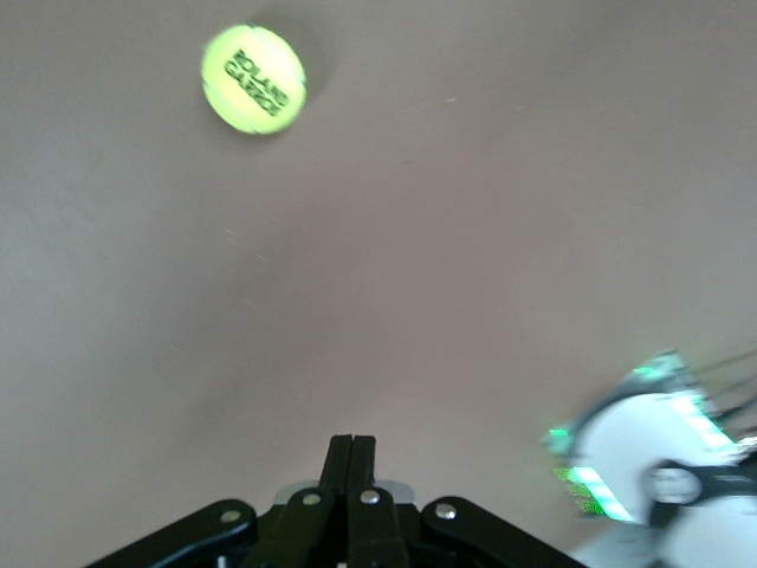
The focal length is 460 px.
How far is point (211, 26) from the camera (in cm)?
32.6
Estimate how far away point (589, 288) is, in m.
0.498
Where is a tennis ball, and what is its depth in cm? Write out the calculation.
Pixel: (253, 73)
Opposite edges: (218, 114), (288, 45)
Size in the image = sqrt((288 - 218)^2 + (114 - 45)^2) = 98 px
Physical size ≈ 6.6 cm
Distance = focal length * physical size / size in the image = 460 * 6.6 / 98 = 31.0 cm
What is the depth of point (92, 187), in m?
0.359
